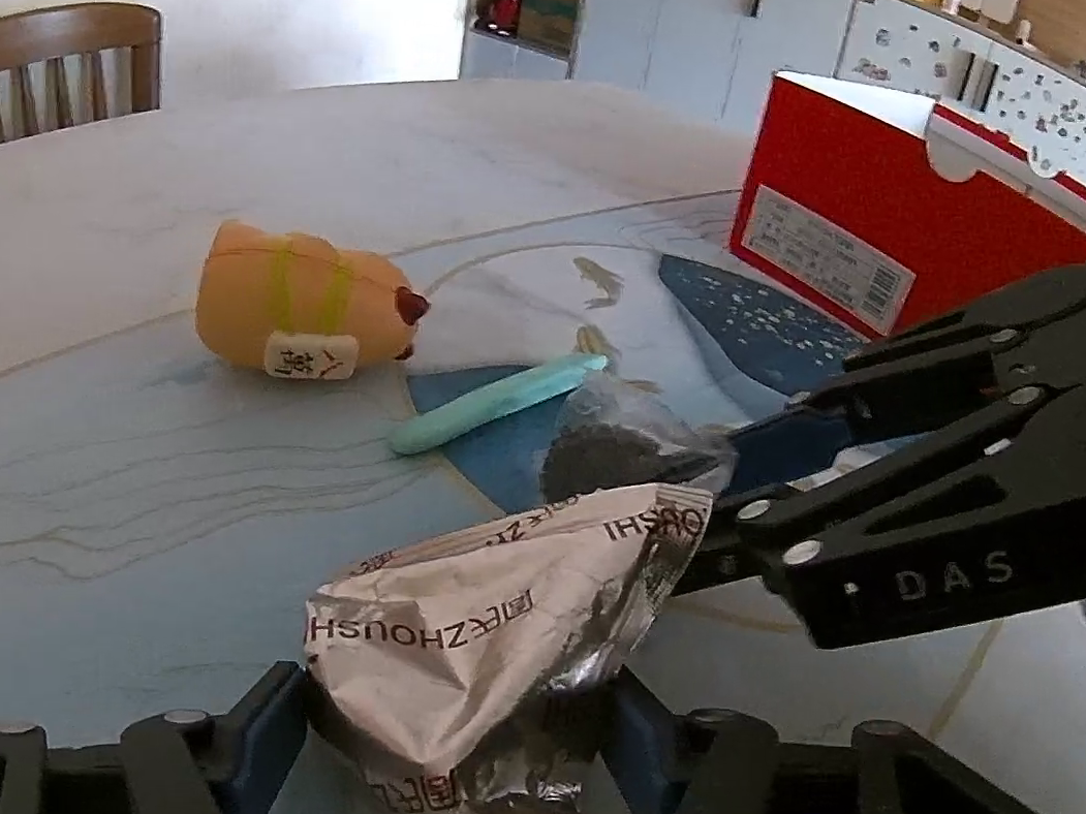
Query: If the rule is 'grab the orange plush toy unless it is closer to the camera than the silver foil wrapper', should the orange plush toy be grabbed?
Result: Yes
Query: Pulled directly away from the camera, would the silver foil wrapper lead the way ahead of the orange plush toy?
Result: No
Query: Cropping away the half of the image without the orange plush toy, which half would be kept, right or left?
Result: Left
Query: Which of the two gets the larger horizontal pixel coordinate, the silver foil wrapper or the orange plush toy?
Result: The silver foil wrapper
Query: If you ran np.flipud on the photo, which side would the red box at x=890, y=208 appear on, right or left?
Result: Right
